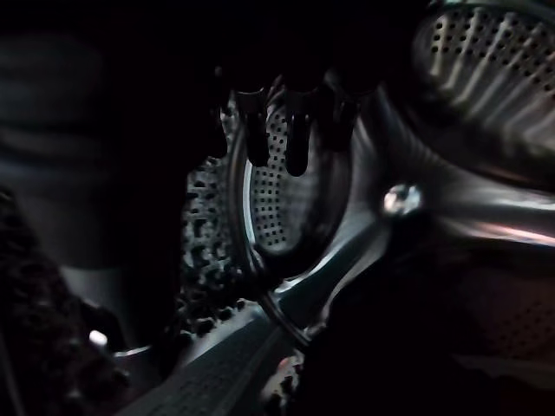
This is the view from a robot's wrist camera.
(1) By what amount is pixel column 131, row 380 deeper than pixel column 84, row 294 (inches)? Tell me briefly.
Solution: Around 0.9 inches deeper.
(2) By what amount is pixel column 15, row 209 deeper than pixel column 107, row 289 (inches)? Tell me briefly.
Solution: Around 4.6 inches deeper.
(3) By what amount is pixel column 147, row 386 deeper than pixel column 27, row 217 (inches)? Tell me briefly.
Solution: Around 1.7 inches deeper.
